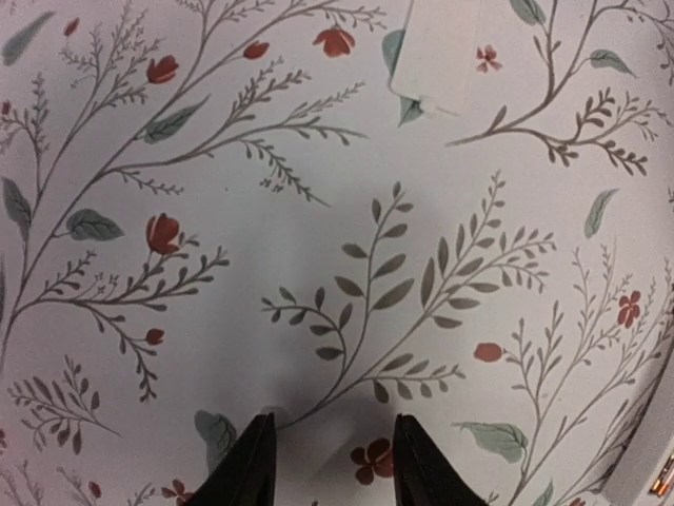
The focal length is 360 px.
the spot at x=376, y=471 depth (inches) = 3.8
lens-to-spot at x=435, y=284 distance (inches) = 3.9
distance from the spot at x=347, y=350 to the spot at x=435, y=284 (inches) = 1.2
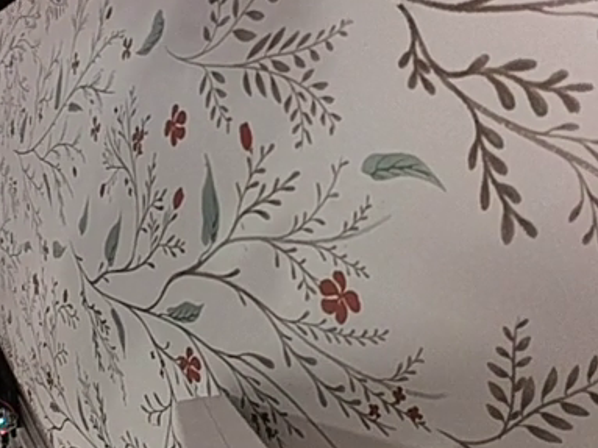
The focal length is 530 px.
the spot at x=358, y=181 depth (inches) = 5.4
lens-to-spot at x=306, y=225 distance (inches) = 6.0
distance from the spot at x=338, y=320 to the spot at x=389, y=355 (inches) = 0.8
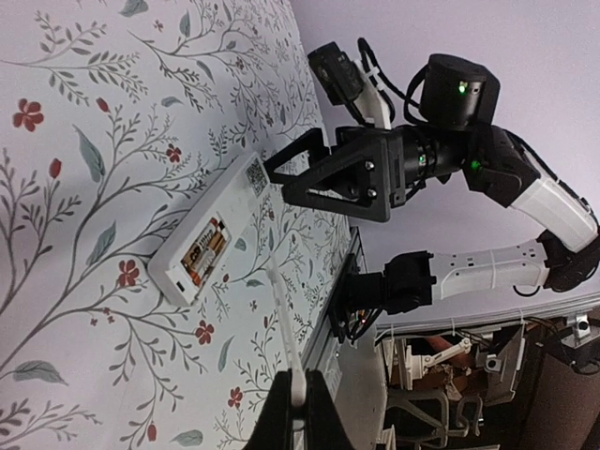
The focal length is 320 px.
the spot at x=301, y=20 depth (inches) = 23.4
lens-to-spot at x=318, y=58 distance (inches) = 9.6
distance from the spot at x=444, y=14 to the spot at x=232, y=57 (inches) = 19.4
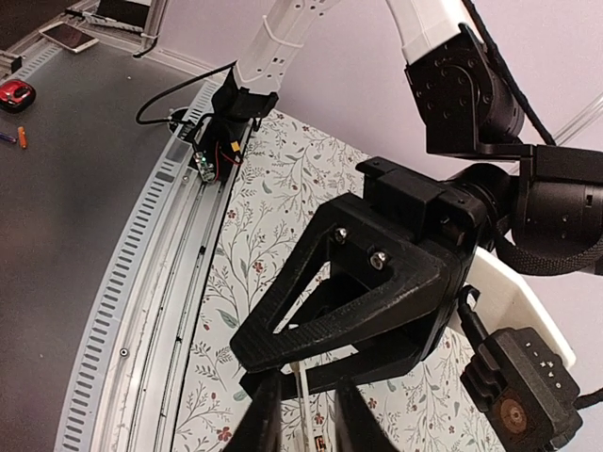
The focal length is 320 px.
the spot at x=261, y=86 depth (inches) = 16.7
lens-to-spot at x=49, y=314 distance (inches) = 11.2
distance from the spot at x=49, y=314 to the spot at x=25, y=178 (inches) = 8.0
